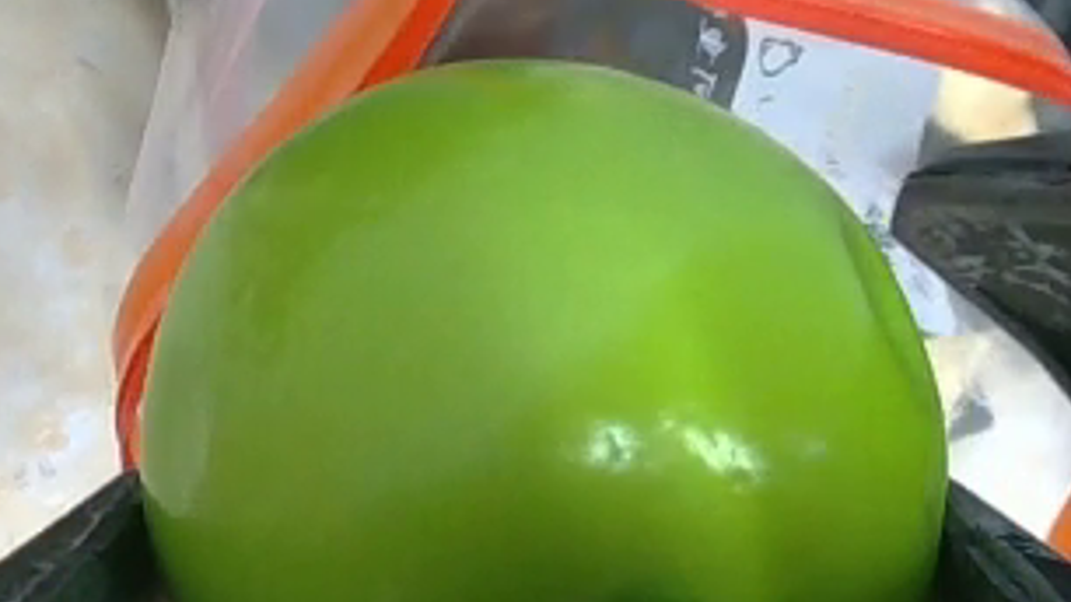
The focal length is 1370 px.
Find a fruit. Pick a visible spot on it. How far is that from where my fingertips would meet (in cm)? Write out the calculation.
Where the fingertips would meet: at (544, 514), depth ~ 14.9 cm
Fruit: at (544, 442), depth ~ 10.2 cm
Ahead = object depth - fingertip depth = 10.2 - 14.9 = -4.7 cm
Right of the fingertips ~ 0.0 cm
Down from the fingertips ~ -1.1 cm
Distance = sqrt(ahead**2 + right**2 + down**2) = sqrt((-4.7)**2 + 0.0**2 + (-1.1)**2) = 4.8 cm
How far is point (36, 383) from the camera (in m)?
0.336
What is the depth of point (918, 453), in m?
0.116
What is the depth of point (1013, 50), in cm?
15.3
